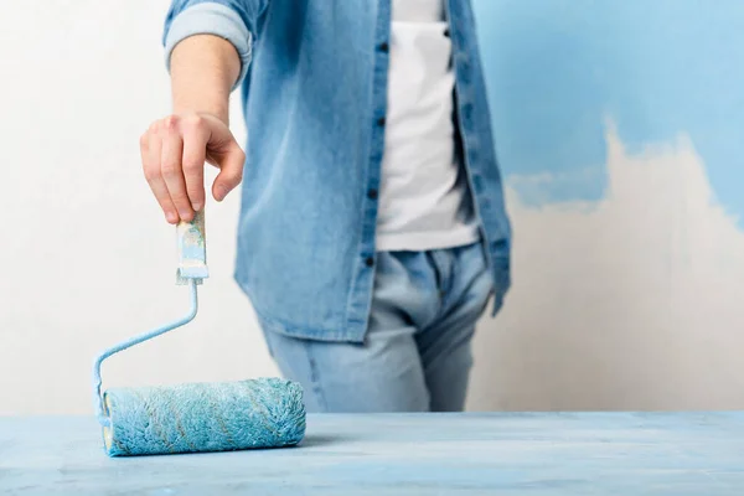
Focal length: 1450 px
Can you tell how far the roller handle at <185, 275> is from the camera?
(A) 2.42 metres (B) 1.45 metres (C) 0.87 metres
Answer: B
